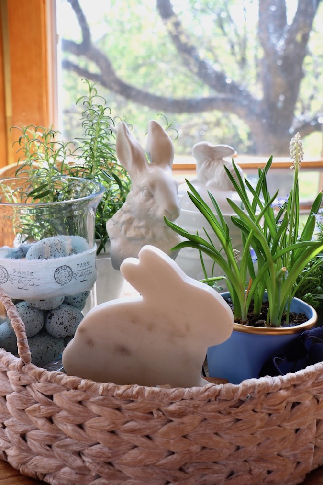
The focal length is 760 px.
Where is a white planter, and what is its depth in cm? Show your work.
Position in the image: (105, 282)
Edge pixels: (101, 302), (109, 242)
Size in the image = √((109 - 101)² + (302 - 242)²) = 61 px
True size ≈ 9.0 cm
Depth = focal length × true size / size in the image = 760 × 9.0 / 61 = 112.1 cm
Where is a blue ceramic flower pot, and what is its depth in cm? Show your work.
Position in the image: (253, 346)
Edge pixels: (209, 372), (315, 310)
Size in the image = √((315 - 209)² + (372 - 310)²) = 123 px
True size ≈ 14.5 cm
Depth = focal length × true size / size in the image = 760 × 14.5 / 123 = 89.6 cm
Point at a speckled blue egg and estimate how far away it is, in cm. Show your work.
Position in the image: (48, 249)
Edge pixels: (27, 253), (70, 245)
Size in the image = √((70 - 27)² + (253 - 245)²) = 44 px
True size ≈ 5.3 cm
Depth = focal length × true size / size in the image = 760 × 5.3 / 44 = 91.5 cm
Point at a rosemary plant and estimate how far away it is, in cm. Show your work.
Position in the image: (76, 159)
Edge pixels: (51, 127), (107, 239)
Size in the image = √((107 - 51)² + (239 - 127)²) = 125 px
True size ≈ 19.1 cm
Depth = focal length × true size / size in the image = 760 × 19.1 / 125 = 116.1 cm
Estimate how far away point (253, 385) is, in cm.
77.6
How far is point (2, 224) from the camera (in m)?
0.957
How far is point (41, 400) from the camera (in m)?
0.803
